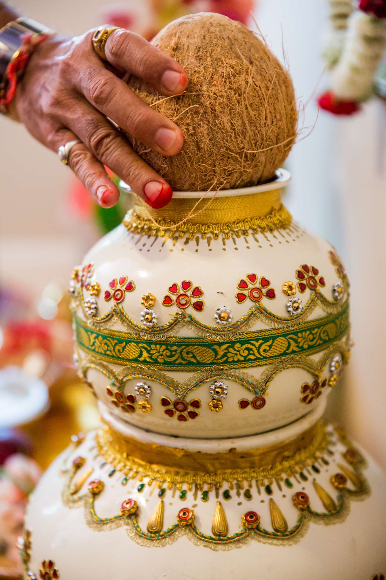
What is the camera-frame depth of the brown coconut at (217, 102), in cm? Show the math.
Opposite edges: (212, 13), (212, 189)
Real span parallel to the image plane ≈ 17.0 cm
Span in the image = 189 - 13 = 176 px
Focal length ≈ 500 px
Depth = focal length · real span / span in the image = 500 · 17.0 / 176 = 48.3 cm
